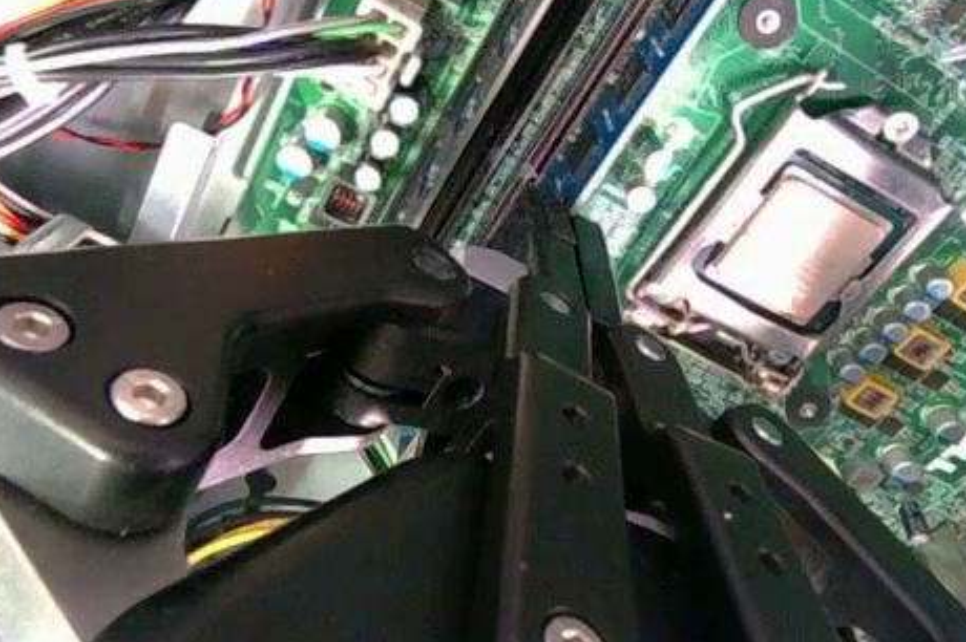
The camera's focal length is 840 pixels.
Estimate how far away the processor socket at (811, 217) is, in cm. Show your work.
Actual size ≈ 6.6 cm
Edges: (691, 349), (882, 140)
Apparent size = √((882 - 691)² + (349 - 140)²) = 283 px
Depth = focal length · actual size / apparent size = 840 · 6.6 / 283 = 19.6 cm
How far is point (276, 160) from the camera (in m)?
0.190
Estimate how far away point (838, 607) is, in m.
0.105
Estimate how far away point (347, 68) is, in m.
0.147
